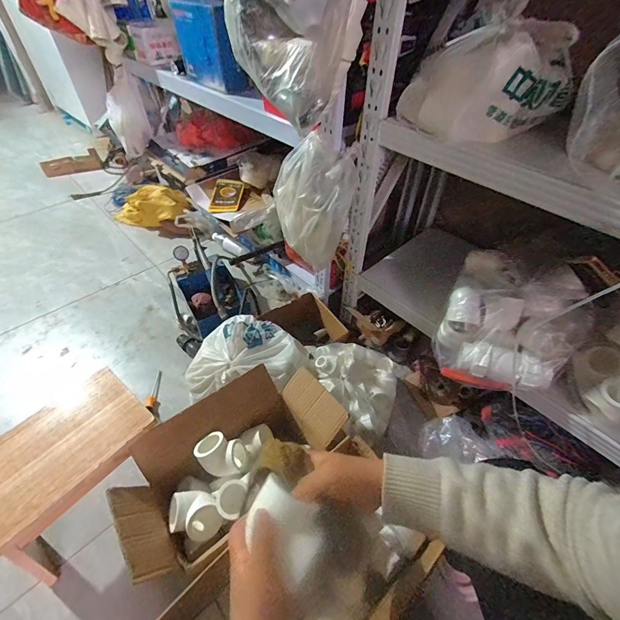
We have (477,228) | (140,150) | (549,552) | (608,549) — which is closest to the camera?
(608,549)

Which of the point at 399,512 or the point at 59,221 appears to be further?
the point at 59,221

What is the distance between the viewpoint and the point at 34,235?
1568 millimetres

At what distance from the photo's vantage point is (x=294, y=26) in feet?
1.68

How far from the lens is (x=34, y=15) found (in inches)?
48.31

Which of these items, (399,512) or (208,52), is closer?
(399,512)

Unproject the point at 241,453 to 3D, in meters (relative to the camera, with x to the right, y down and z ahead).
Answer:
(-0.146, 0.306, 0.698)

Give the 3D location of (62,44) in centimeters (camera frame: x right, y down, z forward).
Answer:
(-148.2, -158.8, 195.3)

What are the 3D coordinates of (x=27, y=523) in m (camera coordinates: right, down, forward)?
(-0.451, 0.341, 0.521)

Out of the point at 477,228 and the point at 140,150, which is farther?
the point at 140,150

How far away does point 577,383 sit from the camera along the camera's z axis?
73.5 cm

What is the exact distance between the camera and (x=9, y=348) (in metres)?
1.10

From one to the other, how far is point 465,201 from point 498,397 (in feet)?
2.00

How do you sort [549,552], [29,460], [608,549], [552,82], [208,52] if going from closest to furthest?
[608,549], [549,552], [552,82], [29,460], [208,52]

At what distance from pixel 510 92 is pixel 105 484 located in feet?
3.96

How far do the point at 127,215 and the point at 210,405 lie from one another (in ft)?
4.17

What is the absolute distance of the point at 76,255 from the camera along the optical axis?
4.801 feet

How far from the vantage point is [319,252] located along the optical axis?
32.96 inches

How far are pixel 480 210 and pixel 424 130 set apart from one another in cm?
51.0

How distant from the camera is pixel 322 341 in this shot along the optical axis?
115.1cm

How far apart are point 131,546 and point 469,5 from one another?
4.266 feet

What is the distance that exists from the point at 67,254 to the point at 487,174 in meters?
1.67

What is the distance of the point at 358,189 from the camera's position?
2.704 feet
